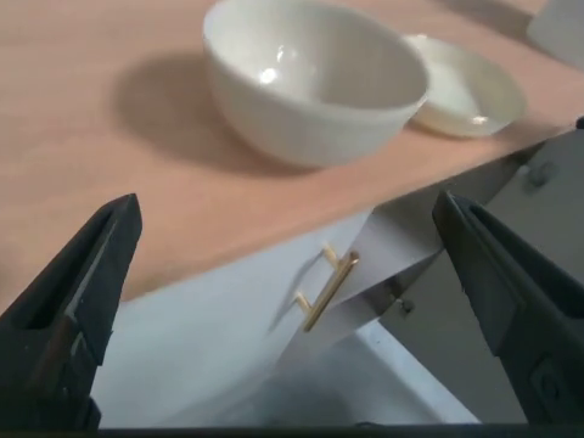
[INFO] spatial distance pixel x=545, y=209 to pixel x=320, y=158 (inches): 21
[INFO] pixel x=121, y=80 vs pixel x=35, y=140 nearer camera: pixel x=35, y=140
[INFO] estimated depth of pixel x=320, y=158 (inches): 9
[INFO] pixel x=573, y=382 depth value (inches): 3
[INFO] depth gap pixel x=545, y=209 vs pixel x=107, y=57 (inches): 13
